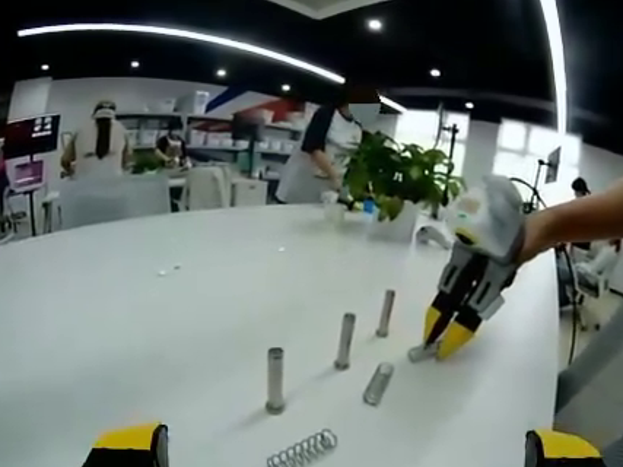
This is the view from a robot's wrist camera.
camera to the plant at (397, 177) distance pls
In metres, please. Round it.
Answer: around 0.87 m
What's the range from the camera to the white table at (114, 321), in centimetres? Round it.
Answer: around 32 cm
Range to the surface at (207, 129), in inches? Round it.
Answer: around 188 in
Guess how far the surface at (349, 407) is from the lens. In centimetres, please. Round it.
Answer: around 23 cm
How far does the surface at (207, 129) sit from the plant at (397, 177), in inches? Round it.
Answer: around 184 in
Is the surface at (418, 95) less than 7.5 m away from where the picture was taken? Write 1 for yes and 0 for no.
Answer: 1
